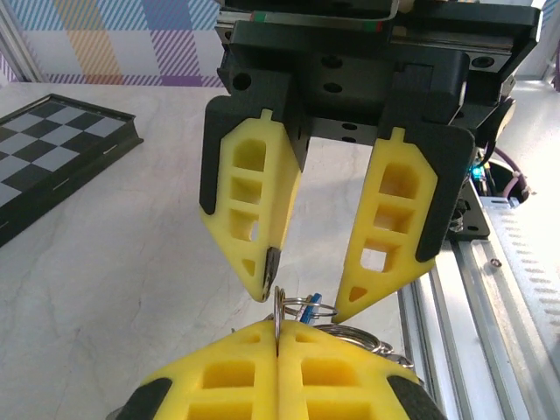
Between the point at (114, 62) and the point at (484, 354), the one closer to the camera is the point at (484, 354).
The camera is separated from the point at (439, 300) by 30.8 cm.
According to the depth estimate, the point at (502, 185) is 41.6 cm from the camera.
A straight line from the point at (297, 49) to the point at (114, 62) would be 74.4 cm long.
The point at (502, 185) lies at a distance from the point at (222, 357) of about 45.4 cm.
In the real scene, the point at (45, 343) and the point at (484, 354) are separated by 36.7 cm, point to point.
